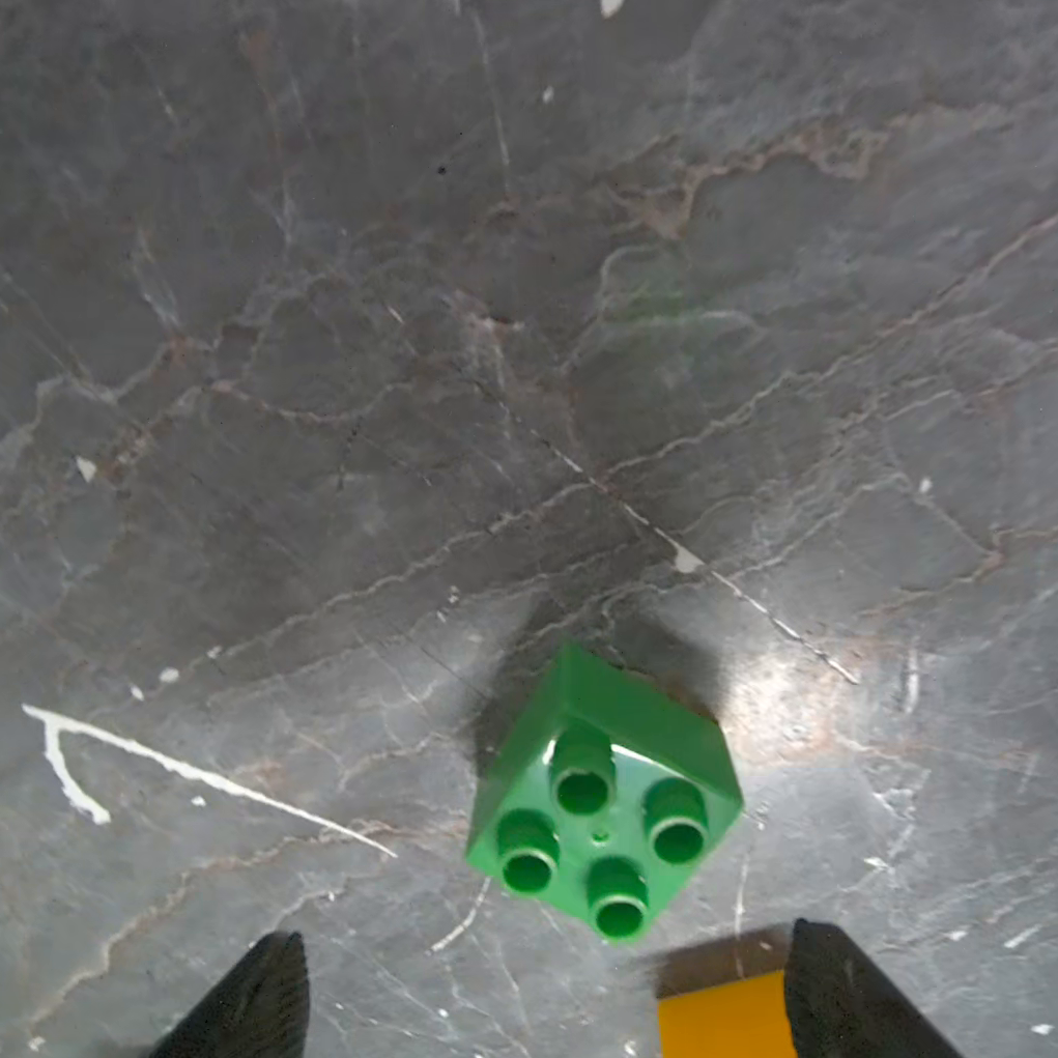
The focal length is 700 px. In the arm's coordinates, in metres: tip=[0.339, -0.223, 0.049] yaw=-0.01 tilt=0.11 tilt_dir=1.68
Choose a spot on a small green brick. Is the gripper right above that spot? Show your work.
Small green brick: pixel (608, 794)
Going straight down, the gripper lands at: (551, 905)
Gap right in the image: about 0.008 m
Gap up in the image: about 0.021 m
Image right, in the arm's axes = (cos(yaw), sin(yaw)) = (cos(-0.01), sin(-0.01)) = (1.000, -0.010)
Image up, in the arm's axes = (-sin(yaw), cos(yaw)) = (0.010, 1.000)
Move = gap right * image right + gap up * image up = 0.008 * (1.000, -0.010) + 0.021 * (0.010, 1.000) = (0.008, 0.021) m
Goal = tip + move = (0.339, -0.223) + (0.008, 0.021) = (0.347, -0.202) m
Distance to move = sqrt(0.008^2 + 0.021^2) = 0.022 m
Lined up (within 0.02 m)? 0.022 >= 0.02, so no
